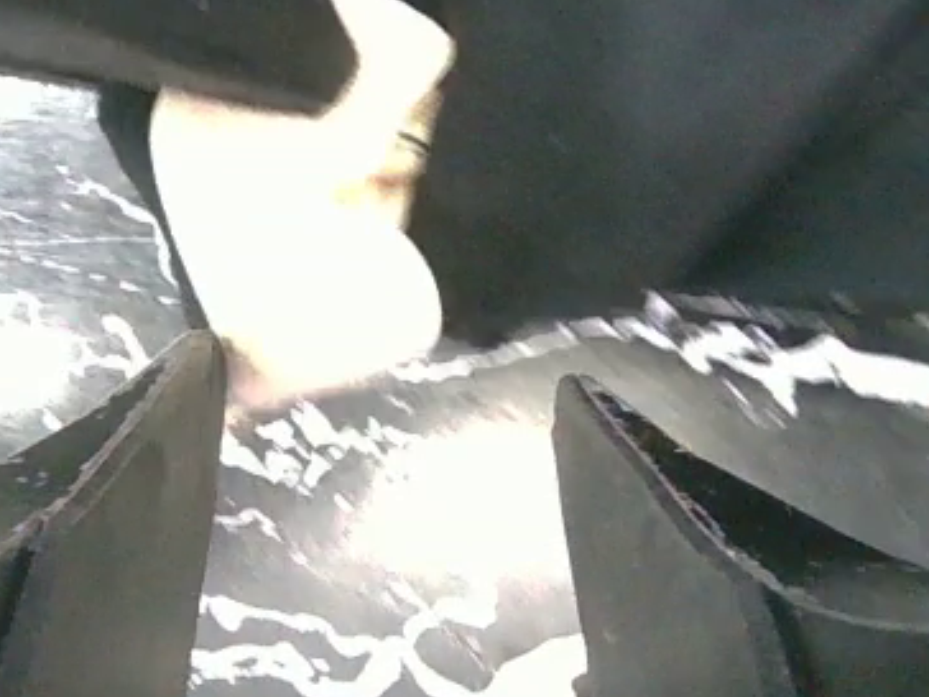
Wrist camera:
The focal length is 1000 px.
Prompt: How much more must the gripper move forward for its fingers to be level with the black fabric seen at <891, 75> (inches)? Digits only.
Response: 1.3

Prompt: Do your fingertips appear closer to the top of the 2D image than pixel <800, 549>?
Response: yes

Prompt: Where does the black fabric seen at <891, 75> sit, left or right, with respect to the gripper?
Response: right

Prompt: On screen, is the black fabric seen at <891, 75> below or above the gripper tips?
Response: above

